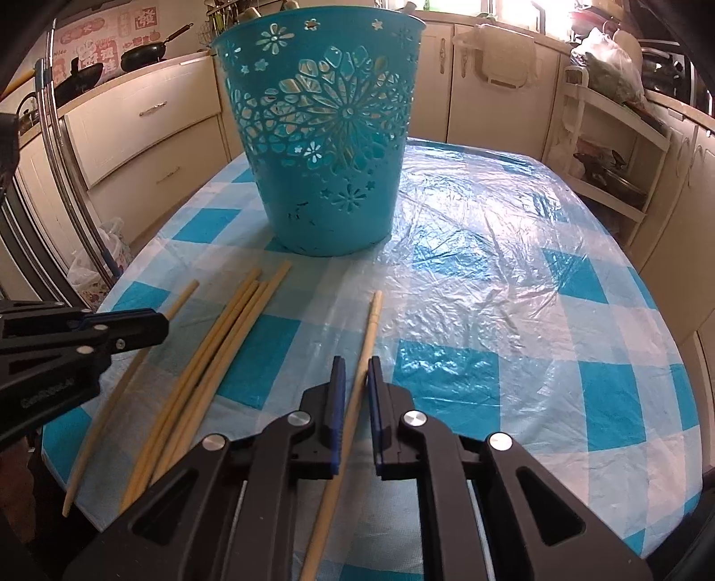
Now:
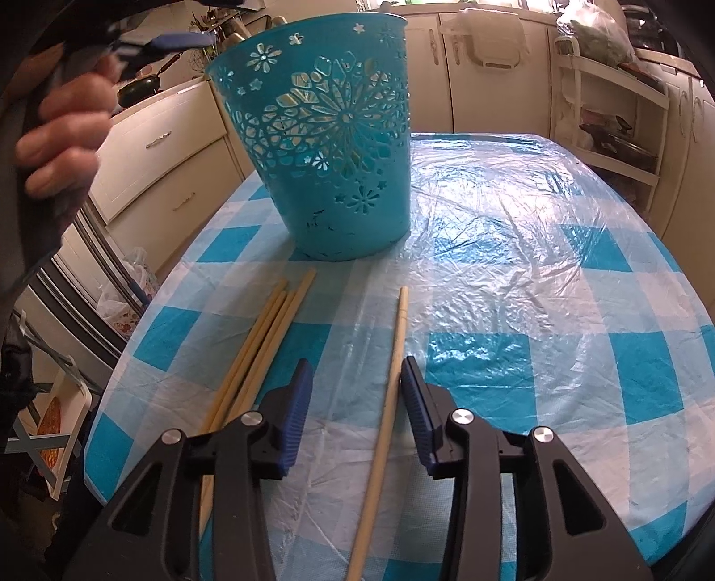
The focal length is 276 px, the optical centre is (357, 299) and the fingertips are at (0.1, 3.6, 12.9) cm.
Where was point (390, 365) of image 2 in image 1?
[356, 369]
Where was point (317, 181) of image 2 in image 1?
[305, 172]
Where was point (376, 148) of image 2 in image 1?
[370, 147]
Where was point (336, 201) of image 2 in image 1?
[322, 195]
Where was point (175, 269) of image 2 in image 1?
[150, 244]
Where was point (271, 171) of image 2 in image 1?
[261, 156]
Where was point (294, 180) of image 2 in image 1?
[283, 169]
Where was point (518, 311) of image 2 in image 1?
[490, 329]
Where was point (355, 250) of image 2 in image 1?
[333, 247]
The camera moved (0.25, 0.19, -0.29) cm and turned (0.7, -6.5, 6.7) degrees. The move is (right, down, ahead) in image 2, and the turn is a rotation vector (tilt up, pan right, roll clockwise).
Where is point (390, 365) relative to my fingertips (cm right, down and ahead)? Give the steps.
Match in image 1: (356, 369)
Lens distortion: small
With the camera's turn undone = (356, 369) rotated by (-0.7, 6.5, -6.7) degrees = (396, 371)
Shift in x = 396 - 390 = 6 px, too small to triangulate
Estimated depth ≈ 13.3 cm
Right of the camera = (x - centre x) * depth / focal length = (390 - 357) * 13.3 / 276 = 1.6 cm
Down from the camera = (y - centre y) * depth / focal length = (365 - 299) * 13.3 / 276 = 3.2 cm
Offset = (right, down, depth) - fingertips = (1.6, 3.2, 13.3) - (0.1, 3.6, 12.9) = (1.5, -0.4, 0.4) cm
Would the fingertips close on that exact spot? yes
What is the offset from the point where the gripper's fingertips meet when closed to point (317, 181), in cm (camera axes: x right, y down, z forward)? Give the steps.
Match in image 1: (305, 172)
Lens distortion: small
With the camera's turn undone = (305, 172) rotated by (-0.7, 6.5, -6.7) degrees = (323, 183)
Shift in x = 323 - 317 = 6 px, too small to triangulate
Estimated depth ≈ 14.6 cm
Right of the camera ≈ -2.3 cm
Down from the camera ≈ -6.7 cm
Offset = (right, down, depth) - fingertips = (-2.3, -6.7, 14.6) - (0.1, 3.6, 12.9) = (-2.4, -10.3, 1.7) cm
Would the fingertips close on that exact spot? no
